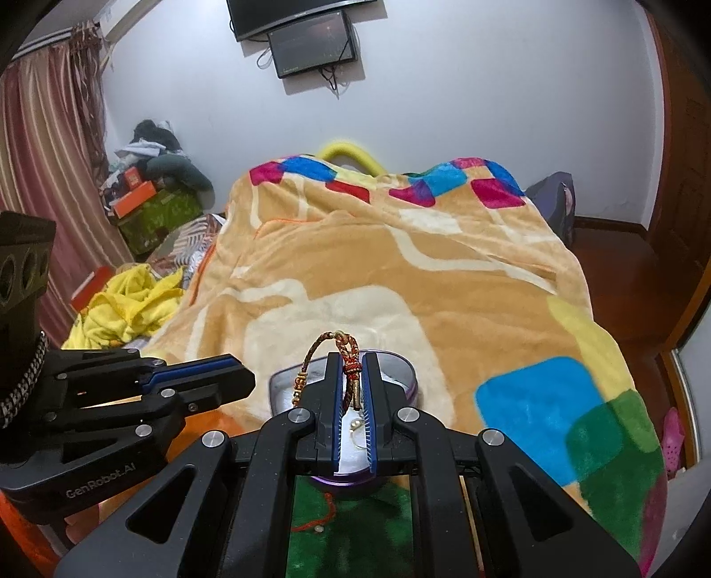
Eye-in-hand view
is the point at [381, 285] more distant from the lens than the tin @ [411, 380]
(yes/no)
yes
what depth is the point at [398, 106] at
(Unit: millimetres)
~1065mm
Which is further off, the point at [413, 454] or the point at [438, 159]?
the point at [438, 159]
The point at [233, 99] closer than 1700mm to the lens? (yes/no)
yes
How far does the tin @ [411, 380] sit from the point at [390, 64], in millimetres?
~1358mm
